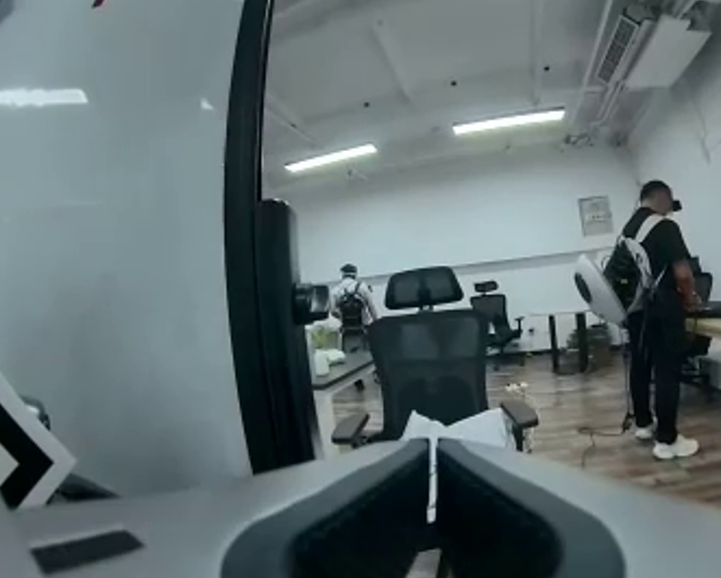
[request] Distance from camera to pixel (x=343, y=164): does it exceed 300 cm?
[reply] Yes.
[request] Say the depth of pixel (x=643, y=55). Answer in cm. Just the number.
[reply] 173.2
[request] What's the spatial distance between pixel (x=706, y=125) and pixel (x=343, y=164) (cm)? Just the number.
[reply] 455.2
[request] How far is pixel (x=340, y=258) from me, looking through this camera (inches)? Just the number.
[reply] 196.2
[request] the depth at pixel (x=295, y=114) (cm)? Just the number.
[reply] 400.5
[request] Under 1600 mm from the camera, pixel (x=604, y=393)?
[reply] No.
